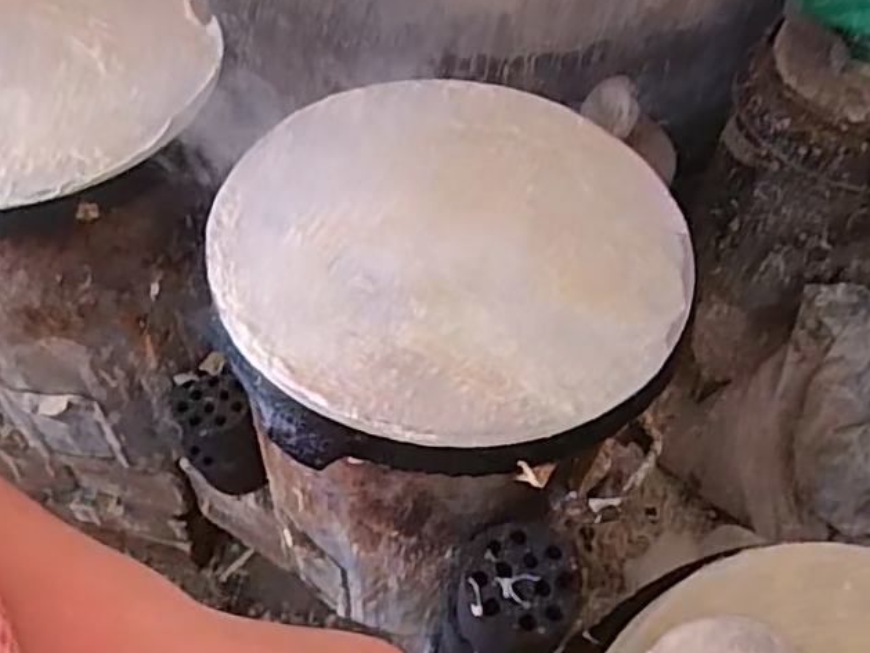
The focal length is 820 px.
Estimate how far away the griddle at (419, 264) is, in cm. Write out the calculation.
Edge pixels: (205, 264), (694, 264)
Real span ≈ 39.2 cm
Span in the image = 694 − 205 = 489 px
Depth = focal length × real span / span in the image = 820 × 39.2 / 489 = 65.7 cm
